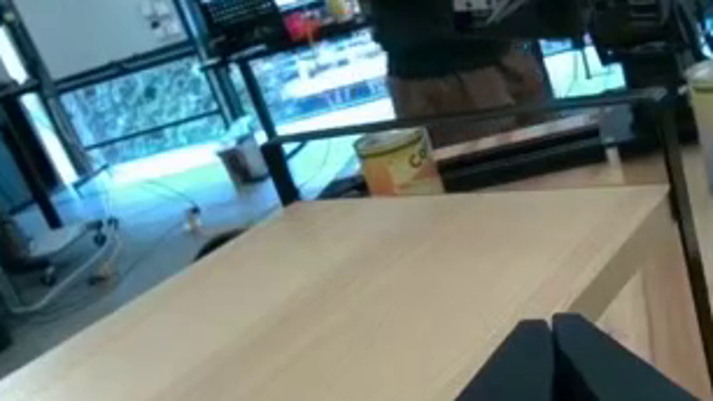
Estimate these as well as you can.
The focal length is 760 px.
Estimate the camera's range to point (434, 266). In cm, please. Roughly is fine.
25 cm, roughly.
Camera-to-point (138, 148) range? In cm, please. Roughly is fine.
Estimated at 542 cm.
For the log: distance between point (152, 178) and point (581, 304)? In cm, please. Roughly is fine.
My estimate is 548 cm.
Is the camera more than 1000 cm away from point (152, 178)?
Nope
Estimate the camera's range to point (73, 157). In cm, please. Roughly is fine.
It's roughly 550 cm from the lens.
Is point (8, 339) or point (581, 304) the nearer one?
Should be point (581, 304).
